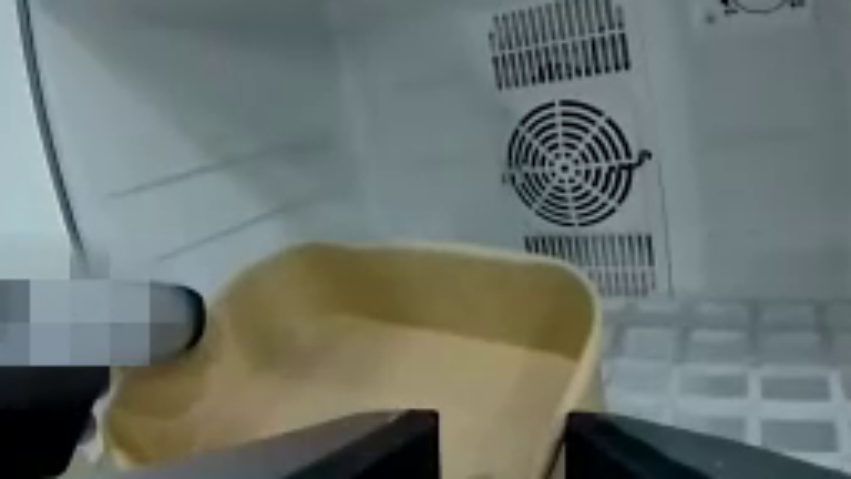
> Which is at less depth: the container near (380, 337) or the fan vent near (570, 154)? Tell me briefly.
Pretty sure it's the container.
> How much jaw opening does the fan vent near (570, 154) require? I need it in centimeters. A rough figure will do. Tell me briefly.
About 8 centimeters across.
